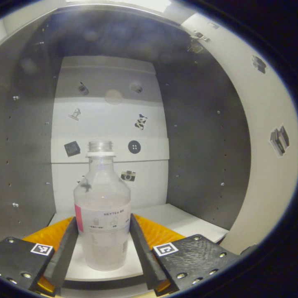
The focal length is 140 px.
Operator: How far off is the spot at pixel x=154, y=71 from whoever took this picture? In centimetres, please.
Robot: It's about 48.5 cm away.
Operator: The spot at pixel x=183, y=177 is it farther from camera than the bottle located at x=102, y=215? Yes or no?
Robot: Yes
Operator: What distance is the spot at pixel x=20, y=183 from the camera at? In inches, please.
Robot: It's about 4.6 in away.
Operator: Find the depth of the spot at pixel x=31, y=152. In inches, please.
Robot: Maybe 6.5 in.
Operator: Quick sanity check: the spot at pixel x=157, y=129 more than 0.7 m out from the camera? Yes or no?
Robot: No
